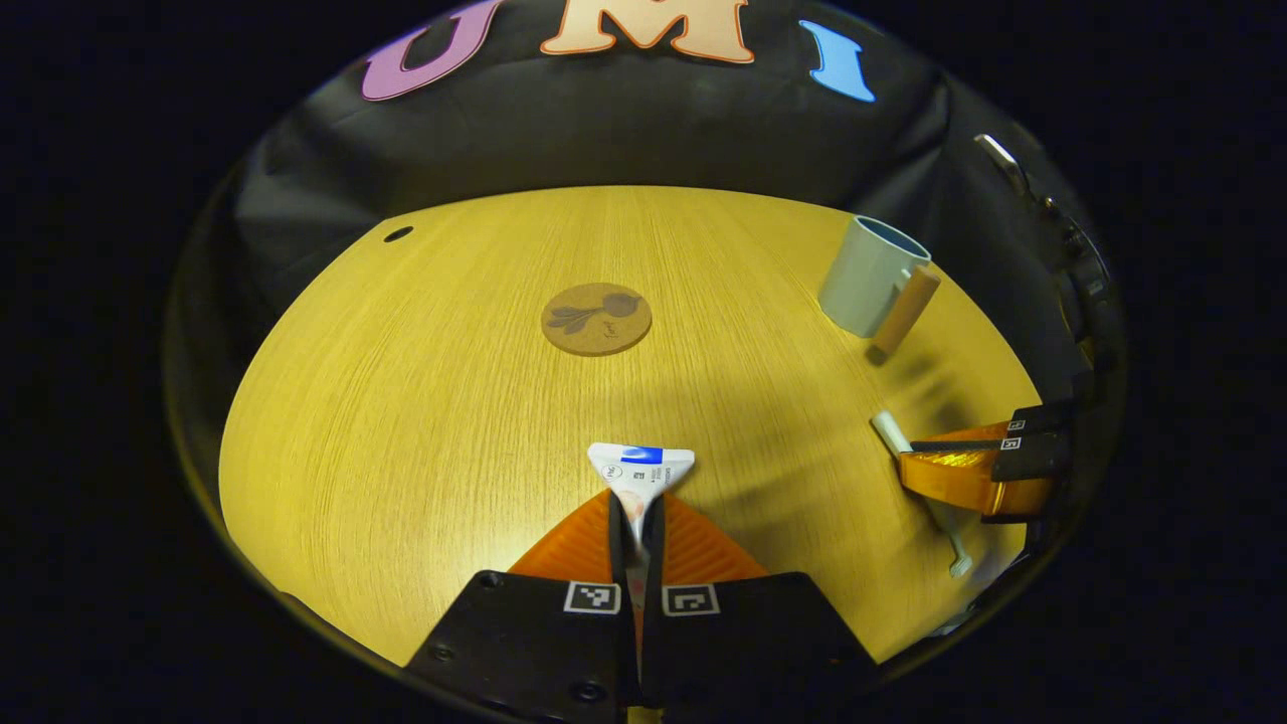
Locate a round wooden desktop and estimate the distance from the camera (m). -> column 422, row 422, 0.176 metres
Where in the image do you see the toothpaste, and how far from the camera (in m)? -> column 638, row 478, 0.138 metres
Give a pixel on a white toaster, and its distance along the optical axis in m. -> Not in view
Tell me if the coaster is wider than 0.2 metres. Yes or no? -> No
